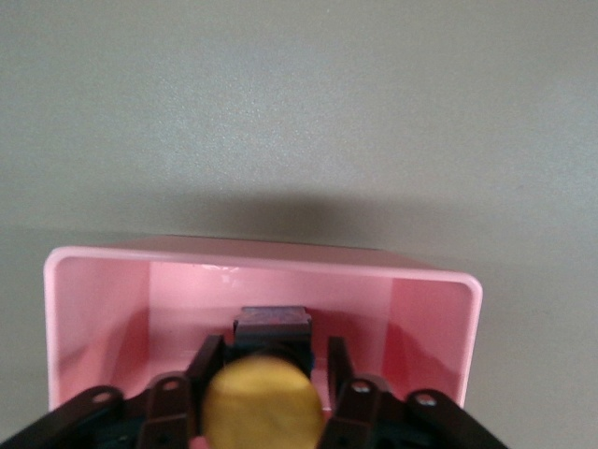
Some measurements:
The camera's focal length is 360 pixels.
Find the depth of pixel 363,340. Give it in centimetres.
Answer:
19.6 cm
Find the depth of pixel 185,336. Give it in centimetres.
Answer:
18.9 cm
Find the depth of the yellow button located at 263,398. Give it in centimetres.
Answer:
11.7 cm
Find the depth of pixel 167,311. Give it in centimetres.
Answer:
18.6 cm
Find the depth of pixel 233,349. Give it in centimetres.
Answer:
14.5 cm
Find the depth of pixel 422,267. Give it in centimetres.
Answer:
14.5 cm
